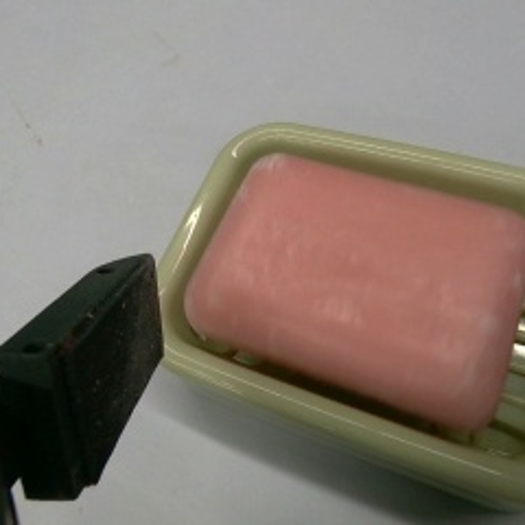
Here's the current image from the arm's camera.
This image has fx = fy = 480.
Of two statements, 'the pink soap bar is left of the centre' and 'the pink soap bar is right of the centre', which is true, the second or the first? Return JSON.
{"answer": "the second"}
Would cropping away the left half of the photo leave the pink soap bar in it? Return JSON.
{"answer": "yes"}
